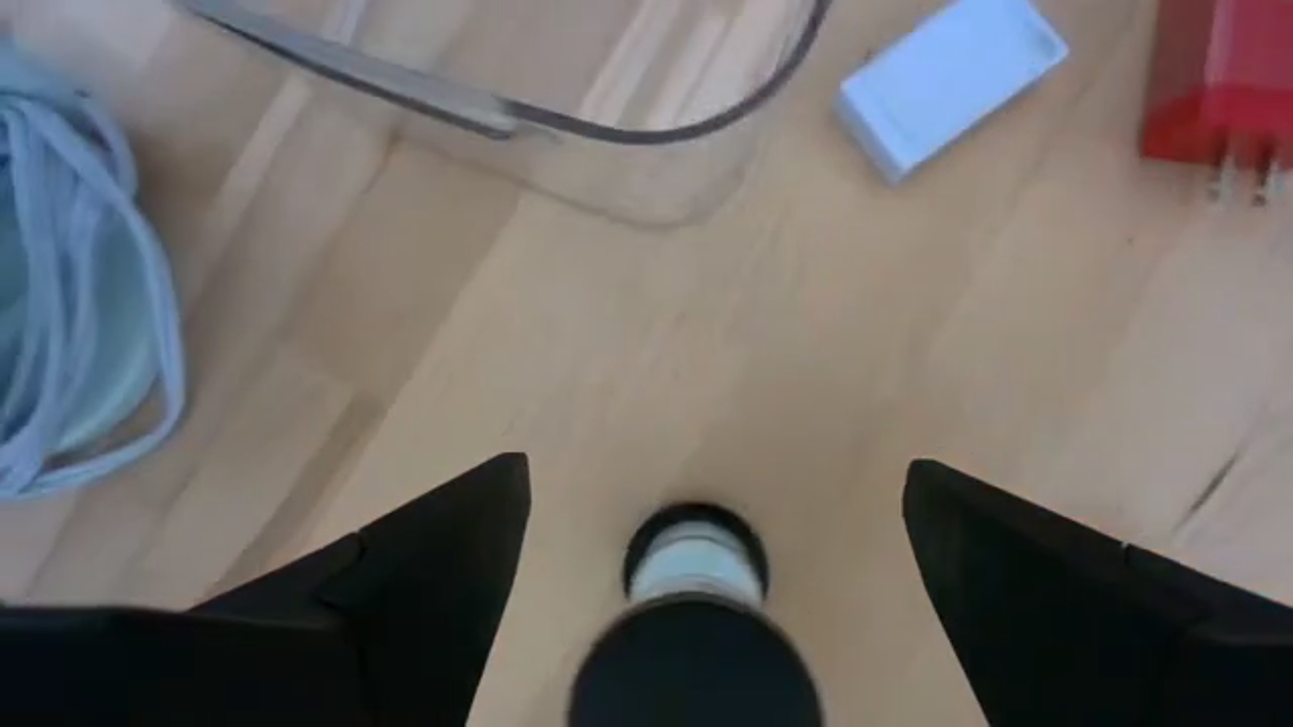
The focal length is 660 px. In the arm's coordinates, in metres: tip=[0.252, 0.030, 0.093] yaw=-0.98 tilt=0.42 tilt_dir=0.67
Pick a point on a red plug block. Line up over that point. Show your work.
Red plug block: pixel (1219, 118)
Going straight down, the gripper lands at: (696, 451)
Gap right in the picture: about 0.148 m
Gap up in the picture: about 0.096 m
Picture right, in the arm's axes = (cos(yaw), sin(yaw)) = (cos(-0.98), sin(-0.98)) = (0.557, -0.830)
Picture up, in the arm's axes = (-sin(yaw), cos(yaw)) = (0.830, 0.557)
Move = gap right * picture right + gap up * picture up = 0.148 * (0.557, -0.830) + 0.096 * (0.830, 0.557) = (0.162, -0.069) m
Target = tip + move = (0.252, 0.030) + (0.162, -0.069) = (0.414, -0.039) m
Distance to move = sqrt(0.162^2 + (-0.069)^2) = 0.176 m
Lined up before moving (within 0.02 m)? 0.176 >= 0.02, so no
